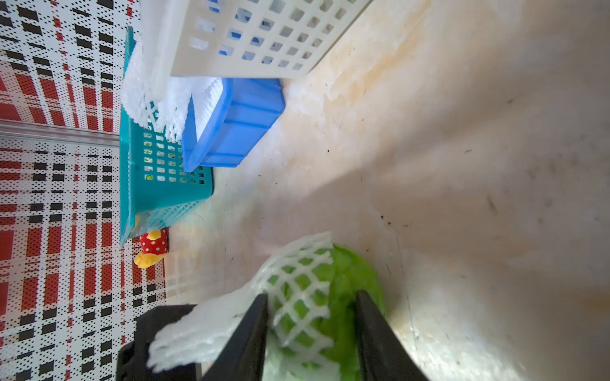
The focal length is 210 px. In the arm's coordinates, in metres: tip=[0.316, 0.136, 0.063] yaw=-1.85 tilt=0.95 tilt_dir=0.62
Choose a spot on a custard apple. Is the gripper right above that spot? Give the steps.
Custard apple: at (354, 277)
Going straight down, the gripper lands at: (308, 309)
Gap right in the picture ≈ 0.011 m
Gap up in the picture ≈ 0.012 m
Picture right, in the arm's axes = (cos(yaw), sin(yaw)) = (cos(-1.85), sin(-1.85)) = (-0.276, -0.961)
Picture up, in the arm's axes = (-sin(yaw), cos(yaw)) = (0.961, -0.276)
Move = gap right × picture right + gap up × picture up = 0.011 × (-0.276, -0.961) + 0.012 × (0.961, -0.276) = (0.008, -0.014) m
New position = tip + move = (0.316, 0.136) + (0.008, -0.014) = (0.324, 0.122) m
Length of the move = √(0.008² + (-0.014)²) = 0.016 m
Lined up (within 0.02 m)? 0.016 < 0.02, so yes
